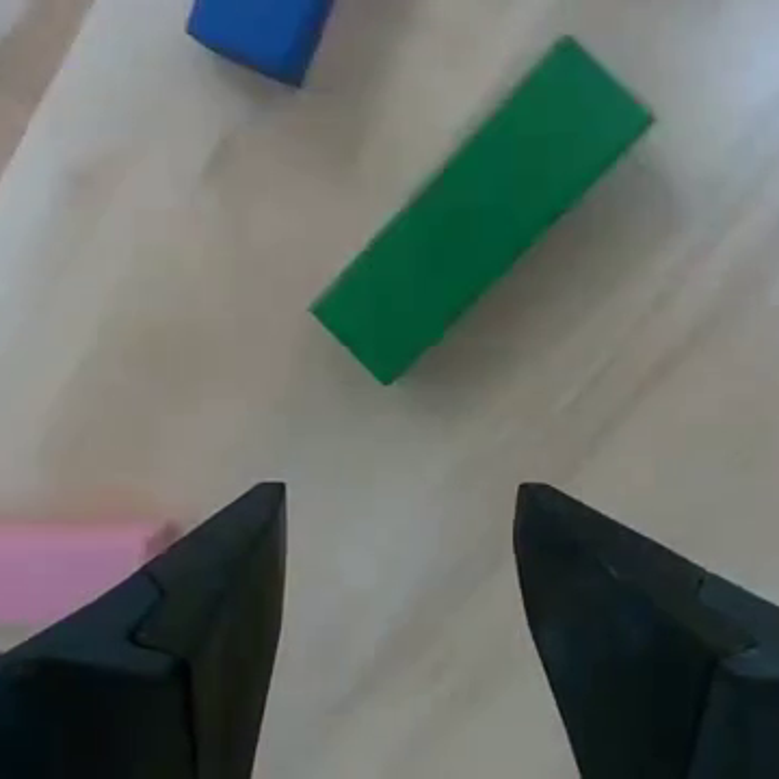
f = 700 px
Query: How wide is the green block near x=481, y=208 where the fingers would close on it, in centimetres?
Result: about 2.5 centimetres
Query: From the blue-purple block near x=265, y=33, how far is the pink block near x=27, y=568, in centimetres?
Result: about 15.9 centimetres
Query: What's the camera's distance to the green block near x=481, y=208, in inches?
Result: about 5.7 inches
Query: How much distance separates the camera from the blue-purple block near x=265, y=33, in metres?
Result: about 0.151 metres
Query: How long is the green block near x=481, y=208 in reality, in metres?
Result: about 0.076 metres
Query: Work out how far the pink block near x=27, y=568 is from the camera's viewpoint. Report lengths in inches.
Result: about 8.1 inches
